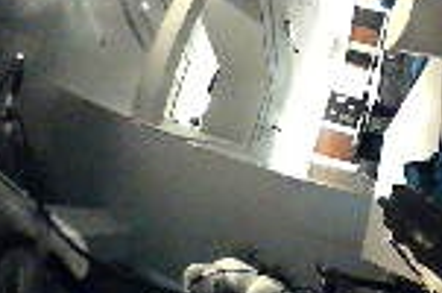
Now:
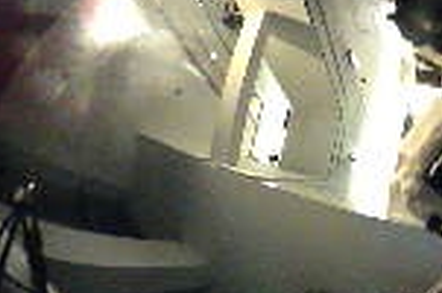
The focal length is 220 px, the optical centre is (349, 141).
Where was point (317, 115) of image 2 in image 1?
[245, 81]
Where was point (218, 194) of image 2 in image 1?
[140, 155]
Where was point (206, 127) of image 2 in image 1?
[128, 82]
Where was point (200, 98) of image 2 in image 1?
[124, 50]
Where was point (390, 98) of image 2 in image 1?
[318, 73]
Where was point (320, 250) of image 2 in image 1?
[246, 211]
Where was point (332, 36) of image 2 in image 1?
[273, 2]
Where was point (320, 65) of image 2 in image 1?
[255, 30]
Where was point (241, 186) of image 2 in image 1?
[166, 145]
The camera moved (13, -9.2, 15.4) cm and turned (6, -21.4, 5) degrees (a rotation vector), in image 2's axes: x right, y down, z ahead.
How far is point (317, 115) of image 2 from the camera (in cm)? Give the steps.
Match in image 1: (245, 81)
Lens distortion: too large to triangulate
Depth ≈ 348.0 cm
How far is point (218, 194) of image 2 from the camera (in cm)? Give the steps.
Match in image 1: (140, 155)
Lens distortion: too large to triangulate
Depth ≈ 247.8 cm
